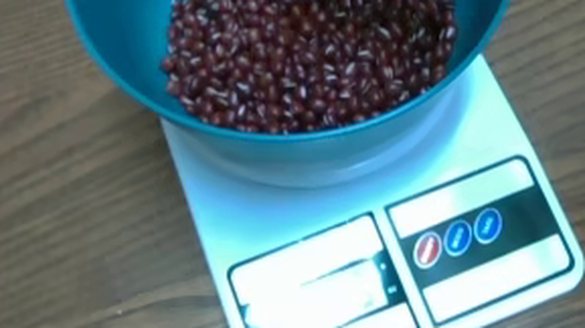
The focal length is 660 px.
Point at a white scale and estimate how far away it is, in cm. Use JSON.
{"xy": [381, 262], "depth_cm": 28.2}
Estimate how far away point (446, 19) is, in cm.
28.5
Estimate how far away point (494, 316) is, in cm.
27.8
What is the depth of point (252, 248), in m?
0.283
